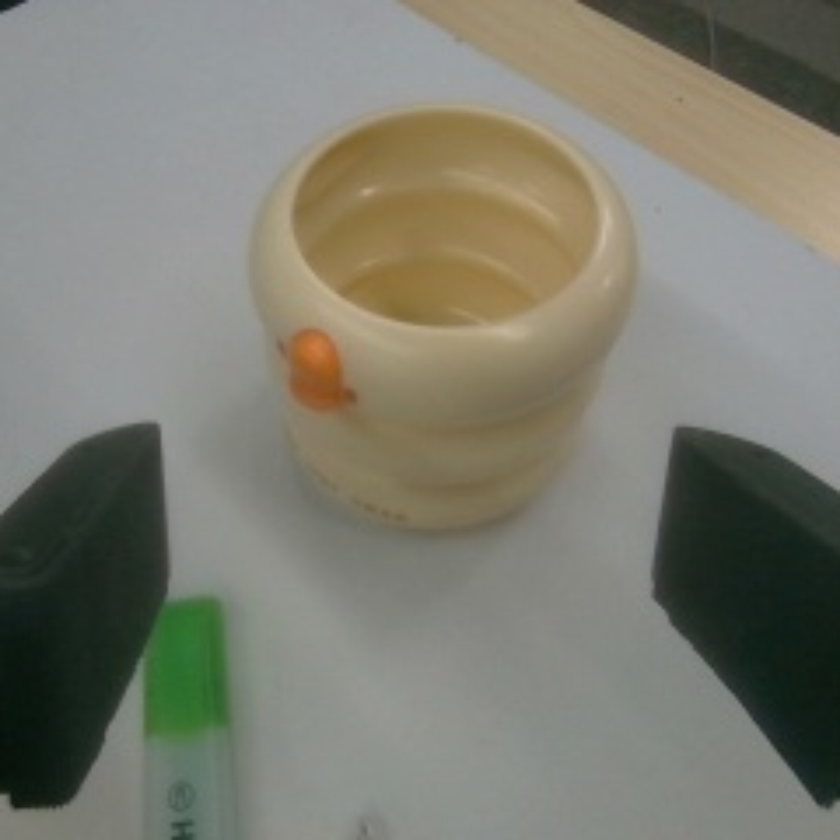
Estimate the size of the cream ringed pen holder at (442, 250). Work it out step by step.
Real size ≈ 12.3 cm
Opposite edges: (444, 106), (444, 526)
Apparent size = 526 - 106 = 420 px
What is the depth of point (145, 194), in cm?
34.4
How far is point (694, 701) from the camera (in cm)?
22.3
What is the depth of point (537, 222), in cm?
22.4
